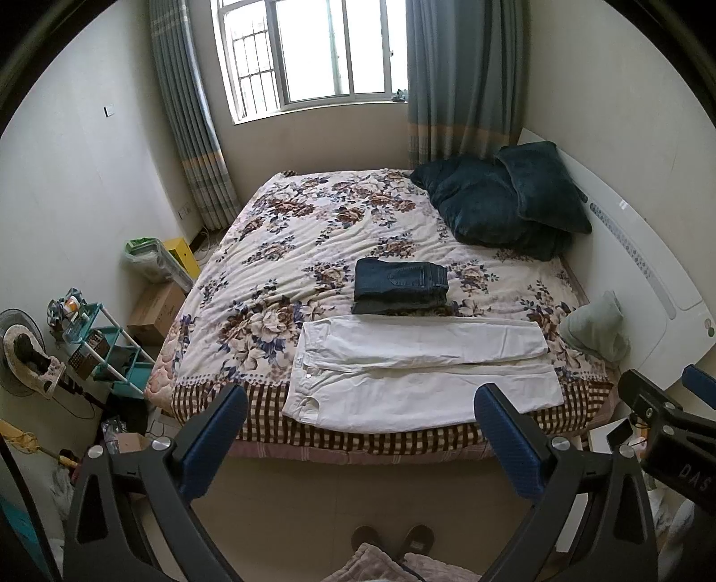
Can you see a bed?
Yes.
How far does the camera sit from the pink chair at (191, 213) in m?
Not found.
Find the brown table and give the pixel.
Brown table not found.
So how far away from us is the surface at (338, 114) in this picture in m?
1.82m.
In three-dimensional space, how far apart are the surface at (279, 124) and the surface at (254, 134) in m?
0.25m.
